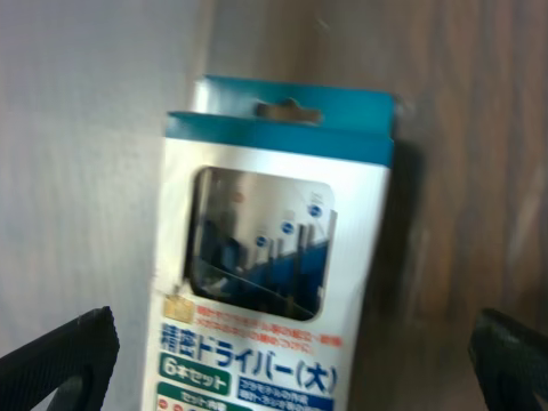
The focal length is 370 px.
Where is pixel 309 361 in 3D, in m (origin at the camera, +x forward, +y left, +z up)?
(0.117, -0.012, -0.050)

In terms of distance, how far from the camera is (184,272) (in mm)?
124

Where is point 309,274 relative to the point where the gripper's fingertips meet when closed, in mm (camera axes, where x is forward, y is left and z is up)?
(21, -7, 13)

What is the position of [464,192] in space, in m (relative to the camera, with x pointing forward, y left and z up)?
(0.131, -0.069, 0.005)

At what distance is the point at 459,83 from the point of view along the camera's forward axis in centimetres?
12.8

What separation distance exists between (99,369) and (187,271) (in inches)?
1.60

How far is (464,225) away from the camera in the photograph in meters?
0.132

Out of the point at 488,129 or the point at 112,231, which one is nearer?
the point at 488,129

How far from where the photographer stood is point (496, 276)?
0.429ft

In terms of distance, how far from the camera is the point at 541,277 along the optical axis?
12.7 centimetres

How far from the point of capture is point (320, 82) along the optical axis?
140 mm

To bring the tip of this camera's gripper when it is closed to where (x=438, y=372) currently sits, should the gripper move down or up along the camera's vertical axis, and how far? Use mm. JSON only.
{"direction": "down", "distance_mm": 29}

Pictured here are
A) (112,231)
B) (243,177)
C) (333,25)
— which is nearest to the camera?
(243,177)

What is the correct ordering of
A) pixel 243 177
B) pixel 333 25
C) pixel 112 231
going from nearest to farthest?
pixel 243 177, pixel 333 25, pixel 112 231

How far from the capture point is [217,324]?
12.3 centimetres

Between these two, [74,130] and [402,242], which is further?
[74,130]

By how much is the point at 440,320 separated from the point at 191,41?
5.78 inches

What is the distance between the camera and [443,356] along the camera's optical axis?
13.7 centimetres

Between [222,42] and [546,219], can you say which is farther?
[222,42]

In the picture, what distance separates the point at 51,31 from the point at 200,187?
113 mm

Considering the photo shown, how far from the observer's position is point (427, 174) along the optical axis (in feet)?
0.438

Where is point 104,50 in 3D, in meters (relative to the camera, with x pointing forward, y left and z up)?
(0.161, 0.073, 0.067)

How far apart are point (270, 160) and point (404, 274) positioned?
6.9 cm

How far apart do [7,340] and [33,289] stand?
0.107 ft

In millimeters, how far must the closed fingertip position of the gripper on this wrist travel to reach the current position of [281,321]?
24

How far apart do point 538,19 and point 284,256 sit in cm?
11.7

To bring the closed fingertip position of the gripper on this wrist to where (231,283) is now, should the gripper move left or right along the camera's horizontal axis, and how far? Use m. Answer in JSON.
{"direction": "left", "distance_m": 0.018}
